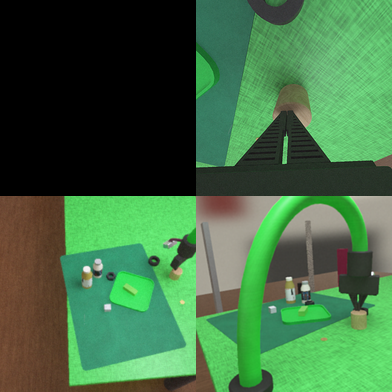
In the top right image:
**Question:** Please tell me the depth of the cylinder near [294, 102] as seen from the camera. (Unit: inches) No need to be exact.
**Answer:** Depth: 4 inches.

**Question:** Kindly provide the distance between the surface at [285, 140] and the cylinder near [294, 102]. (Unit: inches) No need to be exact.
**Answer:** I'd say 6 inches.

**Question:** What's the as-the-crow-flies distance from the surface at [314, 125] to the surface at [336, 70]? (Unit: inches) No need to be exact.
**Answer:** 5 inches

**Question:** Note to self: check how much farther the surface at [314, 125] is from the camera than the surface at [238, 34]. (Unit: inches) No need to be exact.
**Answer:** The surface at [314, 125] is 3 inches farther back.

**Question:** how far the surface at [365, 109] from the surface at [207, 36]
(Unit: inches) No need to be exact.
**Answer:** Close to 10 inches.

